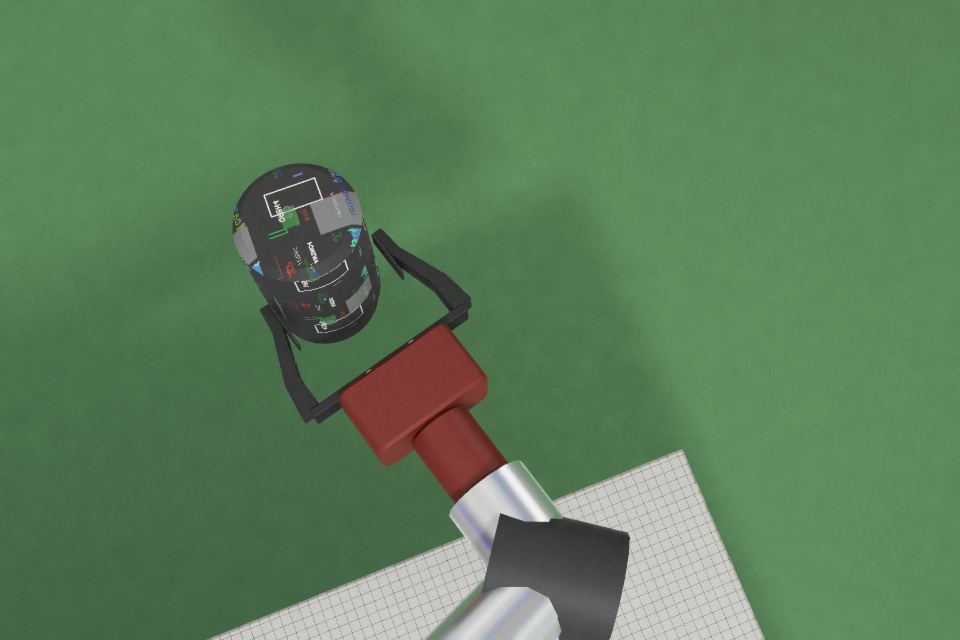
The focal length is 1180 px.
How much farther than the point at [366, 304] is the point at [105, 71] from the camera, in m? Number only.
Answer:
0.89
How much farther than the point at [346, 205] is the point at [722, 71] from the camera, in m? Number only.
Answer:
0.97
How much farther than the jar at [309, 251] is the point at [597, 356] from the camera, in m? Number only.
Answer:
0.88
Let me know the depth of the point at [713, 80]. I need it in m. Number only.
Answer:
1.72
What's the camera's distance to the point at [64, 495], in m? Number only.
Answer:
1.59
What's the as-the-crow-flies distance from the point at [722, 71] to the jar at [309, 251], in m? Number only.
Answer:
1.13
